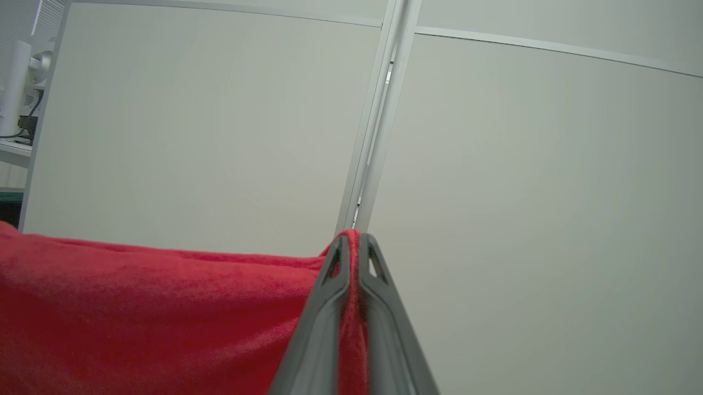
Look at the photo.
distance from camera to the spot at [487, 66] in inches?
Answer: 23.2 inches.
distance from camera to the spot at [650, 198] in inches?
Answer: 20.5 inches.
distance from camera to the spot at [542, 90] in inches?
Answer: 22.3 inches.
distance from camera to the spot at [468, 105] in inches?
Answer: 23.5 inches.
distance from camera to the spot at [249, 142] in inches?
Answer: 26.5 inches.
